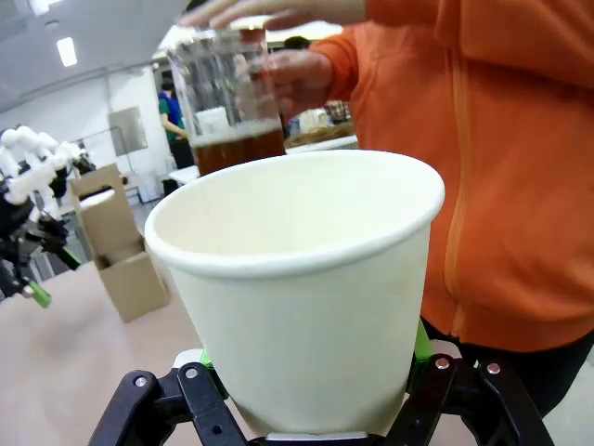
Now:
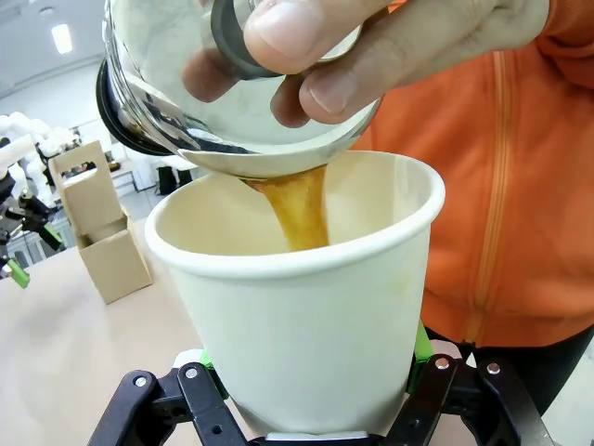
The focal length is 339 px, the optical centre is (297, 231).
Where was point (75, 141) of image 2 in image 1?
[82, 156]
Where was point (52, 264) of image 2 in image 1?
[69, 283]
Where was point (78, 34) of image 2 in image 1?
[83, 48]
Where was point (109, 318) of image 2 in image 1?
[128, 335]
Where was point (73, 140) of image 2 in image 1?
[80, 155]
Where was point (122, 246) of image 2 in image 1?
[141, 268]
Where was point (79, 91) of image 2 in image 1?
[84, 104]
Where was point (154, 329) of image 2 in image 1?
[174, 347]
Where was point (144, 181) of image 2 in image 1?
[150, 194]
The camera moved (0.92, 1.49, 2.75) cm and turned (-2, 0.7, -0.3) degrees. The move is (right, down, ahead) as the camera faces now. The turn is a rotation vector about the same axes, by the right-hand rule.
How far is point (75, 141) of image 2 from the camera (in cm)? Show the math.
Match in image 1: (82, 156)
Lens distortion: too large to triangulate
Depth by eye ≈ 182.2 cm
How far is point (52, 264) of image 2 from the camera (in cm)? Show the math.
Match in image 1: (69, 283)
Lens distortion: too large to triangulate
Depth by eye ≈ 62.8 cm
